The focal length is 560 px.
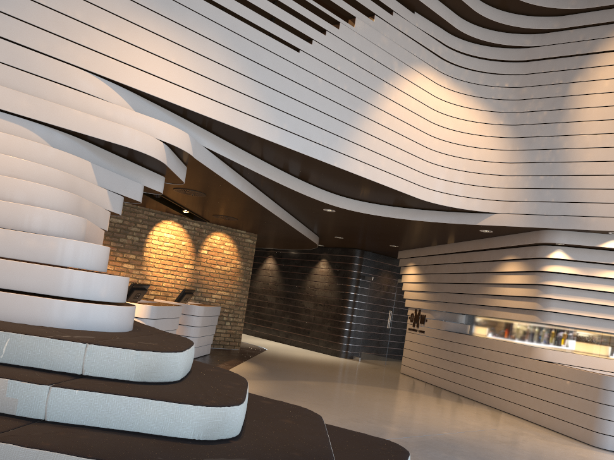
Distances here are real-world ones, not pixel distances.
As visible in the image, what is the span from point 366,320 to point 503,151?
21.2 ft

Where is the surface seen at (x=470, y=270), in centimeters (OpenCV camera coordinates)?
(284, 71, 971)

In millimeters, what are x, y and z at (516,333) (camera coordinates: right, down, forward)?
(3447, 1705, 9044)

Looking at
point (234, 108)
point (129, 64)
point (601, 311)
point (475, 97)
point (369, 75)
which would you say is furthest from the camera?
point (475, 97)

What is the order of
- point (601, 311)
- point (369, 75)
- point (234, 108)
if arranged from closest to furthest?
point (234, 108) < point (369, 75) < point (601, 311)

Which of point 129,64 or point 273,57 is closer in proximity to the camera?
point 129,64

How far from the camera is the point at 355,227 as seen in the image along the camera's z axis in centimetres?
1012

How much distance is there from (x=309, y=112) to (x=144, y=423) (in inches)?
179

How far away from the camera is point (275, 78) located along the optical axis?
19.9 ft

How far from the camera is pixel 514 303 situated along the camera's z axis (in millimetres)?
8539

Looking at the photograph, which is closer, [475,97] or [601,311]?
[601,311]

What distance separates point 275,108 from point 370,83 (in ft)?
5.11

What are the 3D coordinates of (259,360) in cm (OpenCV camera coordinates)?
(-90, 248, 1042)

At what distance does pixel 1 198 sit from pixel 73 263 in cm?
76

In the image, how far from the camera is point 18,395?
2.45 m

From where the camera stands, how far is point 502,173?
26.2ft

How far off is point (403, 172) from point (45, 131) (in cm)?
451

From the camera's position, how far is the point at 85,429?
242 cm

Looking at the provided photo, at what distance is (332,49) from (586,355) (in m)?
5.61

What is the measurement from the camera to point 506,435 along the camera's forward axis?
261 inches

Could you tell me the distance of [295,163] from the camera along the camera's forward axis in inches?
269

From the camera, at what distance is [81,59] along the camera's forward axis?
15.5ft

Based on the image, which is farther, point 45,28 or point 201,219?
point 201,219
